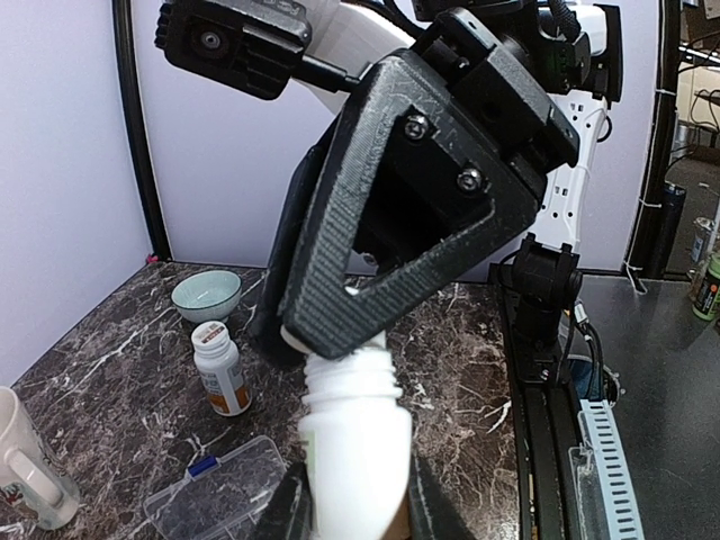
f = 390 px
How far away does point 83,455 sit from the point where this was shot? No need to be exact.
34 centimetres

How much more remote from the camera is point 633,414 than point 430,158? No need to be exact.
25 centimetres

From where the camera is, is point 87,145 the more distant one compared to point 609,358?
Yes

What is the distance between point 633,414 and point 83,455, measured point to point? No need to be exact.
66 centimetres

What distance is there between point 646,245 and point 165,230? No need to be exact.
104 centimetres

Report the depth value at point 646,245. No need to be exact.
59 centimetres

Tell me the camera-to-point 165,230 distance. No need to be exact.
84 centimetres

